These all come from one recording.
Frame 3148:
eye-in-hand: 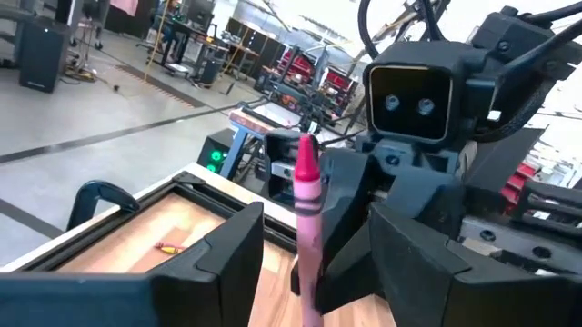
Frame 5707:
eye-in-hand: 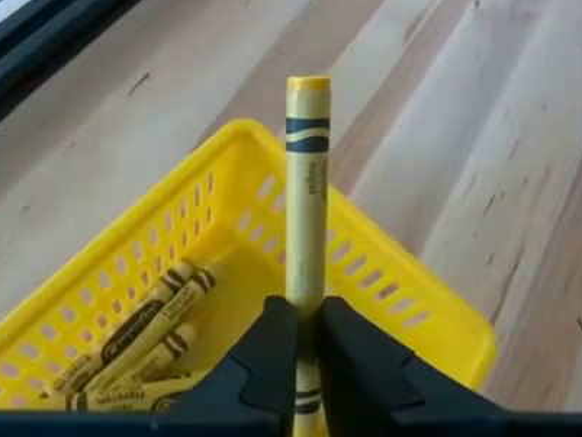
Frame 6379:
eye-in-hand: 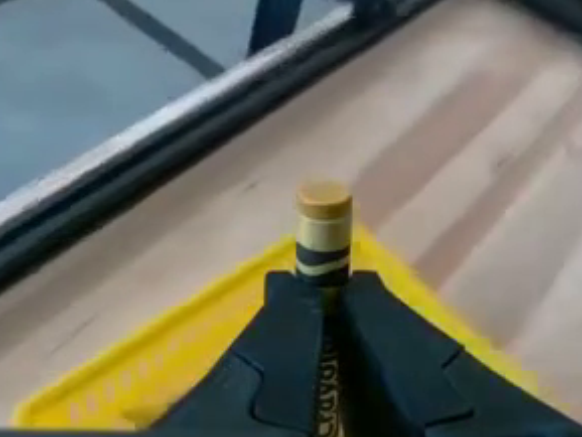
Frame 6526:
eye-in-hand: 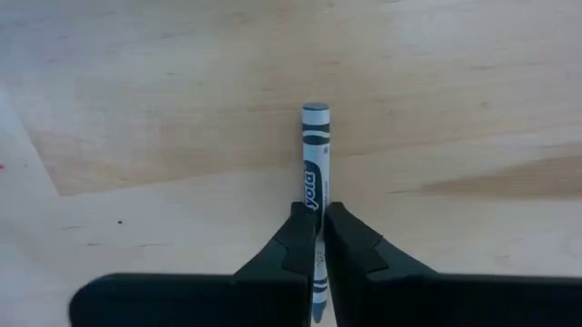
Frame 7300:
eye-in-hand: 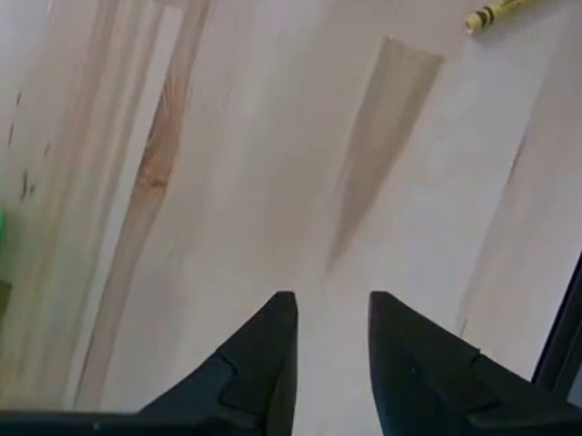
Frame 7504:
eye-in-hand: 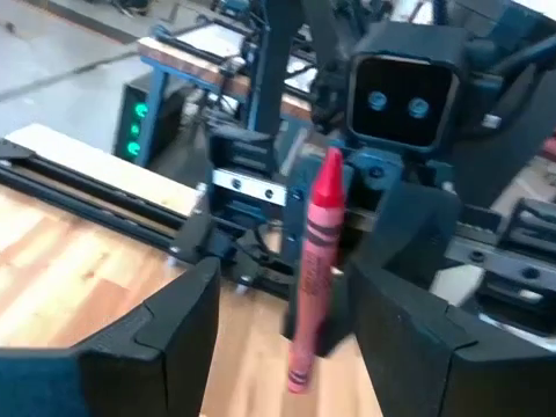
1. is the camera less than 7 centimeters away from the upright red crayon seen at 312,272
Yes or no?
no
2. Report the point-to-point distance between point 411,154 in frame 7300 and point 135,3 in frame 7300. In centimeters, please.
15 centimeters
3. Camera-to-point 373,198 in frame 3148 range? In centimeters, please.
16 centimeters
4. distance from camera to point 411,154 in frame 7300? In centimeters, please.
25 centimeters
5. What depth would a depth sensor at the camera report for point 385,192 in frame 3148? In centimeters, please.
16 centimeters
